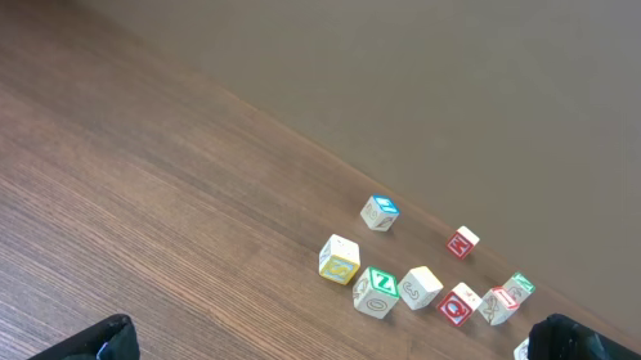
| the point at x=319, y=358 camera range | 31.3 cm. |
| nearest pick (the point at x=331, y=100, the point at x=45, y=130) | The point at x=45, y=130. |
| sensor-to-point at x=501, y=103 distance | 55.4 cm. |
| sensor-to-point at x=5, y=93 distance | 39.5 cm. |
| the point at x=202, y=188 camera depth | 41.7 cm. |
